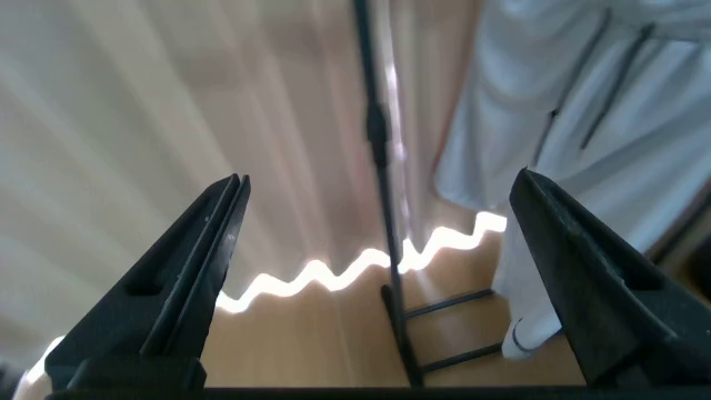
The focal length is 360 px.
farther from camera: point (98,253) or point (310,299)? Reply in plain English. Point (310,299) is farther.
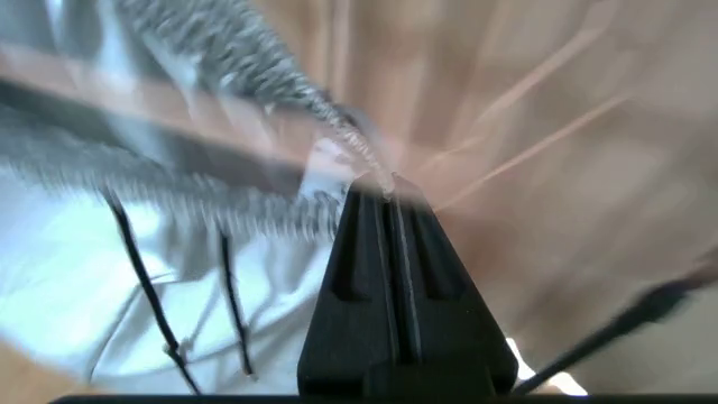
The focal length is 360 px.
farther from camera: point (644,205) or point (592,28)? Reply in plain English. Point (644,205) is farther.
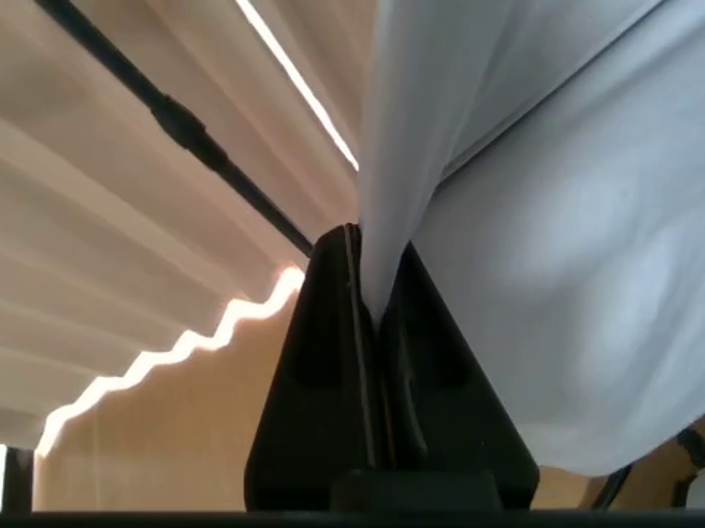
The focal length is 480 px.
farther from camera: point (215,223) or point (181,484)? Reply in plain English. Point (181,484) is farther.
